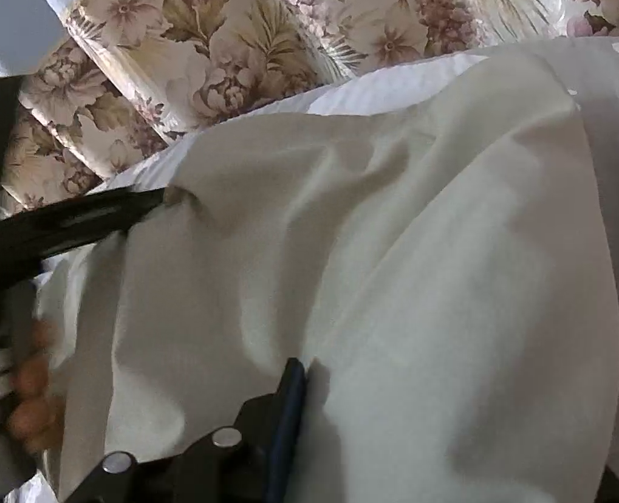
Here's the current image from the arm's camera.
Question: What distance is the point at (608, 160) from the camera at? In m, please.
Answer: 0.142m

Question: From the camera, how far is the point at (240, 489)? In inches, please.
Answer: 2.4in

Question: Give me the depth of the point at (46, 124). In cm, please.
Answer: 48.0cm

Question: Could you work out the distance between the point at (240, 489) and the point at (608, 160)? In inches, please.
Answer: 8.1in

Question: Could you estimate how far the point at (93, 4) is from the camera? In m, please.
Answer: 0.309m

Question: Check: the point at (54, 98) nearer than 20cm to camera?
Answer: No

